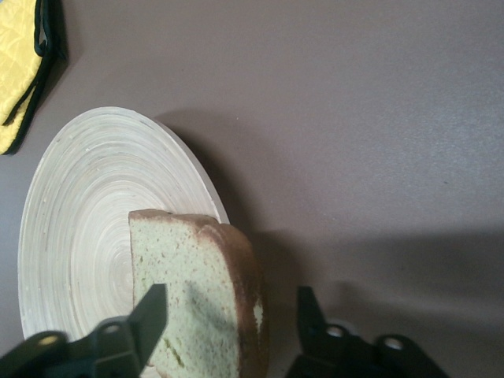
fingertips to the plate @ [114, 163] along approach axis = 12 centimetres
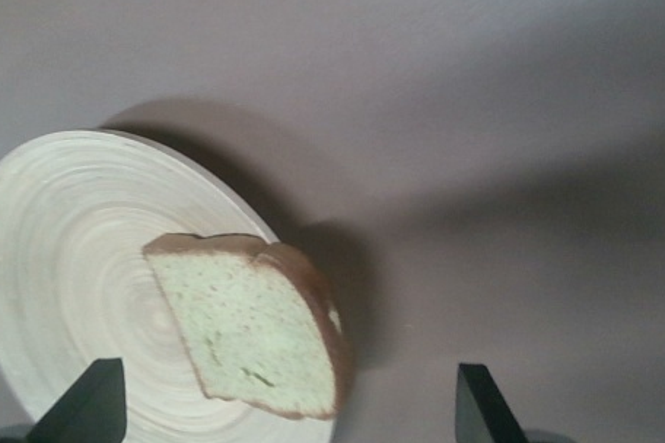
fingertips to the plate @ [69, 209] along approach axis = 24 centimetres
